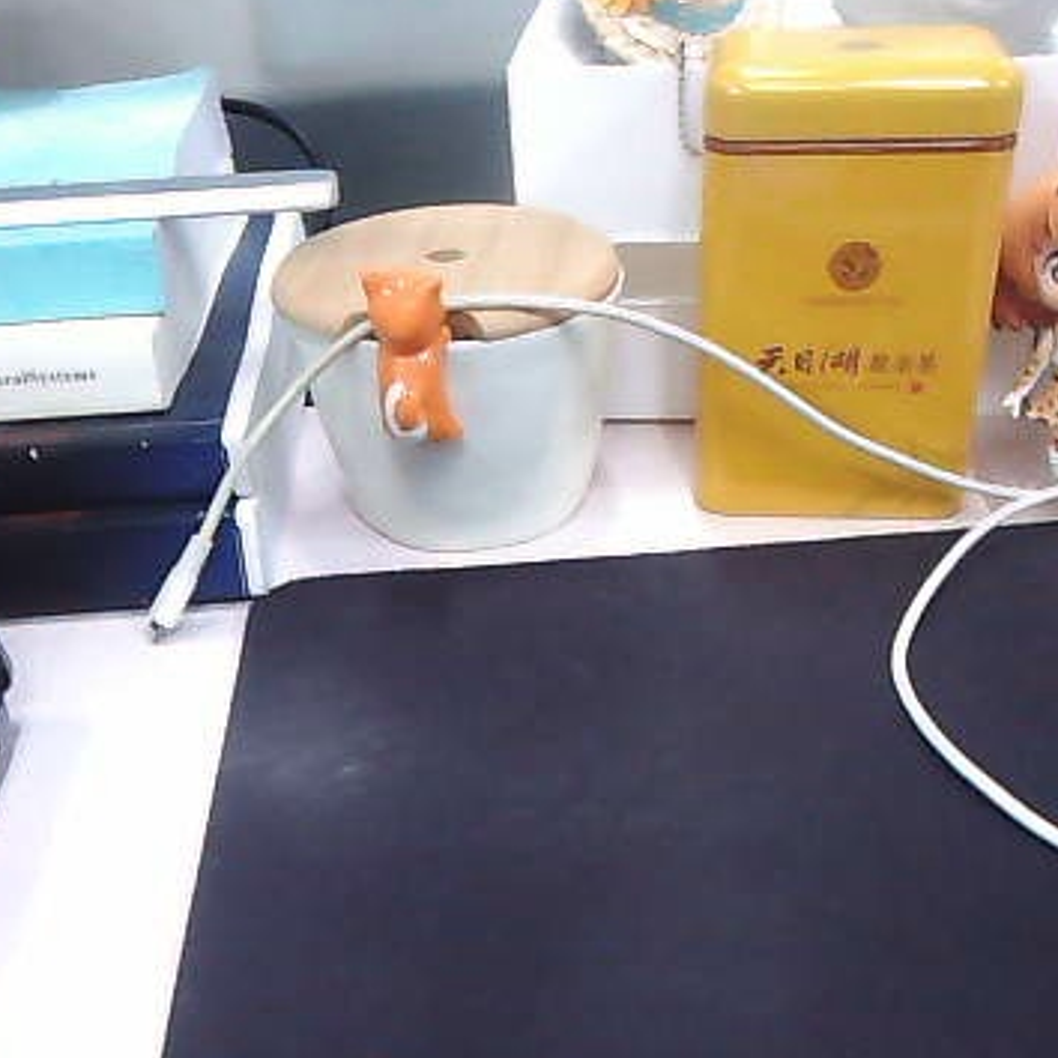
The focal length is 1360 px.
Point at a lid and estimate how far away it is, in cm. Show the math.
Position in the image: (784, 85)
Endpoints: (710, 90), (1021, 77)
Apparent size = √((1021 − 710)² + (90 − 77)²) = 311 px
Physical size ≈ 8.1 cm
Depth = focal length × physical size ÷ apparent size = 1360 × 8.1 ÷ 311 = 35.4 cm
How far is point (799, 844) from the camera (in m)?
0.31
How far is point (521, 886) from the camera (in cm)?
29.9
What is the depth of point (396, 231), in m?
0.43
